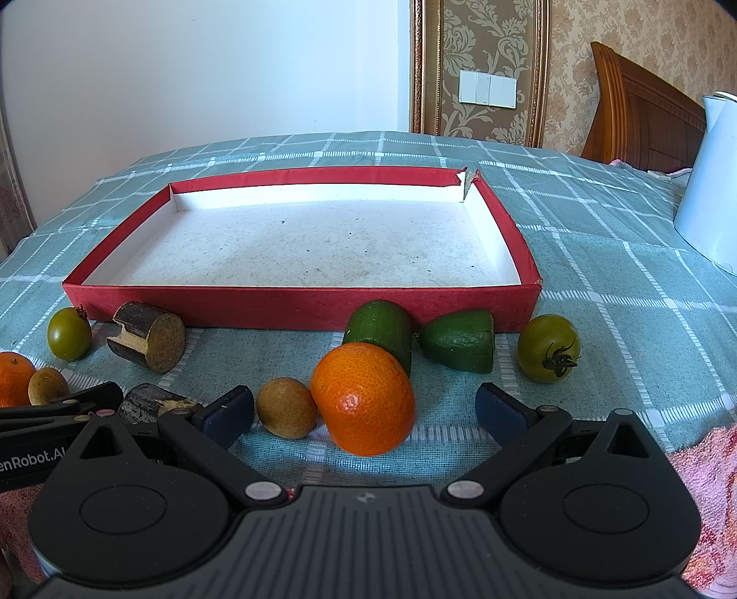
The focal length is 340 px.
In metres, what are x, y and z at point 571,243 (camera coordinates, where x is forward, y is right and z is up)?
(0.273, 0.189, 0.058)

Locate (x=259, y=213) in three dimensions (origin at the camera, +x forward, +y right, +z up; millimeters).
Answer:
(306, -99, 89)

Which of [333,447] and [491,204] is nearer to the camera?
[333,447]

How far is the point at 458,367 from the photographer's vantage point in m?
0.16

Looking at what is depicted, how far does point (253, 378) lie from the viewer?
6.54 inches

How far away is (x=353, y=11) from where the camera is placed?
0.62 metres

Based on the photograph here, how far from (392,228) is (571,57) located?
1.03 m

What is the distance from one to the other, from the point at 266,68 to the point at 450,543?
3.032ft

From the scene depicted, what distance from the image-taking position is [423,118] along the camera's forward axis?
2.444ft

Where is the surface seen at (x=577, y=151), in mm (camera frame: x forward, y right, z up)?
(914, 716, 525)

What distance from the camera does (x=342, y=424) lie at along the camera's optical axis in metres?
0.12

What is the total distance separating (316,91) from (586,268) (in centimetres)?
77.6

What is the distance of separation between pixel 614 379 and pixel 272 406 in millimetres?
180

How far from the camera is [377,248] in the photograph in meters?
0.26

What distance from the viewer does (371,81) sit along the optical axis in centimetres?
74.5

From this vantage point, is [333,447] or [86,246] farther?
[86,246]

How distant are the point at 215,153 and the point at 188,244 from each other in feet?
1.22

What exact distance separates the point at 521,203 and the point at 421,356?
256mm

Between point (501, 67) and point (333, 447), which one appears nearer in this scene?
point (333, 447)

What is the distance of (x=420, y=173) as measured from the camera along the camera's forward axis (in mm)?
310

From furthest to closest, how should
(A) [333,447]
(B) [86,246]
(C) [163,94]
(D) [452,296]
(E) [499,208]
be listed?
(C) [163,94] > (B) [86,246] > (E) [499,208] > (D) [452,296] > (A) [333,447]

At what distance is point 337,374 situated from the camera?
12.0 centimetres

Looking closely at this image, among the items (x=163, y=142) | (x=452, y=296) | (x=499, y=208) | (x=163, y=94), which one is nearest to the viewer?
(x=452, y=296)
